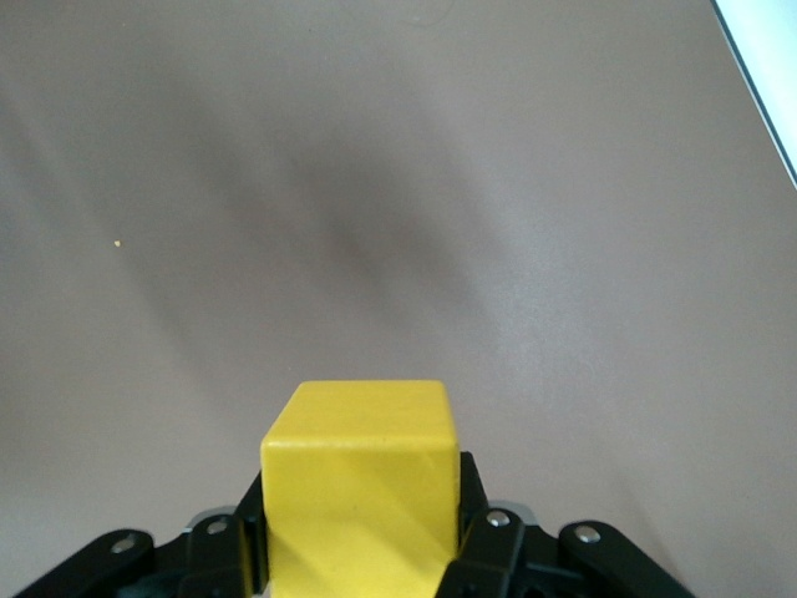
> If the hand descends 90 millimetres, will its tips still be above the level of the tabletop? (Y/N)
Y
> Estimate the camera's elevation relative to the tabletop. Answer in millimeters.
377
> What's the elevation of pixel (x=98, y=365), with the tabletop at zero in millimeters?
0
